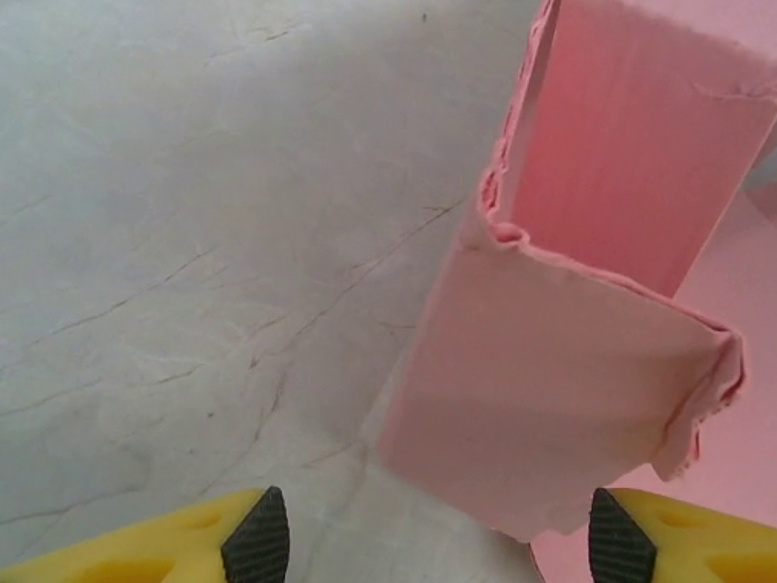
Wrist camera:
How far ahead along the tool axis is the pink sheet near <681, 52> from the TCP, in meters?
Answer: 0.018 m.
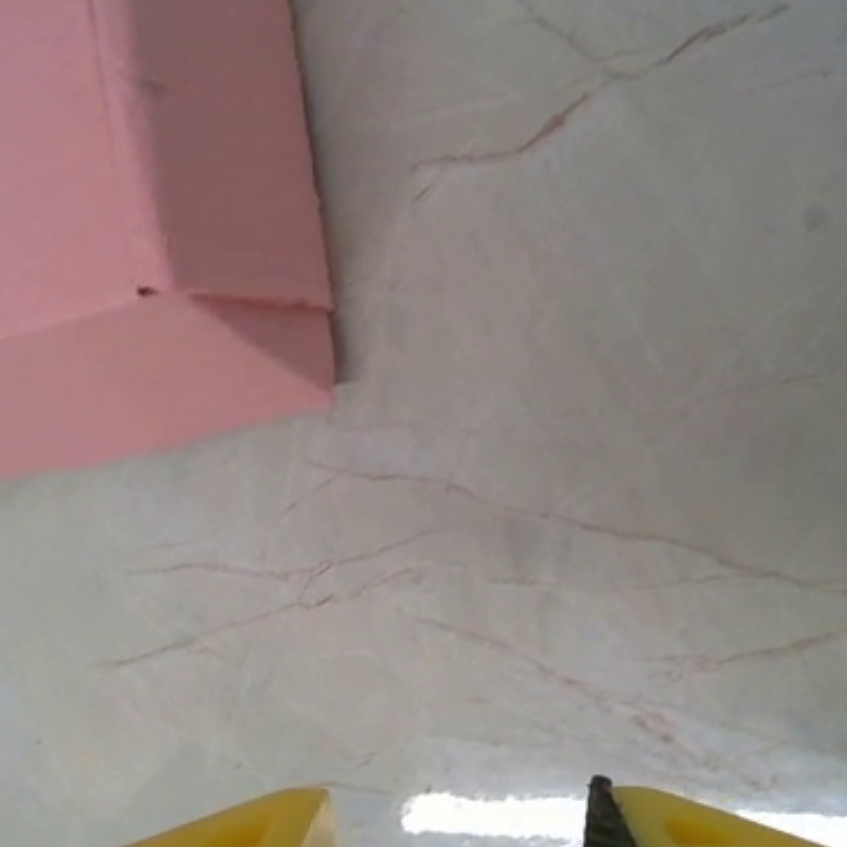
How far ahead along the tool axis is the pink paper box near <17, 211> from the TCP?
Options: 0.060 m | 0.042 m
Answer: 0.060 m
